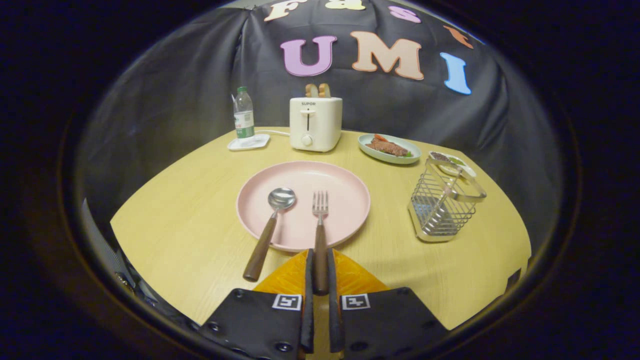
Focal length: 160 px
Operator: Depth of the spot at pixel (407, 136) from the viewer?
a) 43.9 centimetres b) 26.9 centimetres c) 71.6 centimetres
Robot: c)
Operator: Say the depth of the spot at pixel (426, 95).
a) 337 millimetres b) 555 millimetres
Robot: b)
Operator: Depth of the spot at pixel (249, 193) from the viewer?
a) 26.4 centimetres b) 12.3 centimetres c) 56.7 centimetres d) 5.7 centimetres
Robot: a)
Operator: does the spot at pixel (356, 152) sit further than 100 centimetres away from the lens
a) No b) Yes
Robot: a)
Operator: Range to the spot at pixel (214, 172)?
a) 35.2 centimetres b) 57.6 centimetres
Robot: a)
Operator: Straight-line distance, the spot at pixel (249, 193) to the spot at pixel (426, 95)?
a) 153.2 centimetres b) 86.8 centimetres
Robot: b)
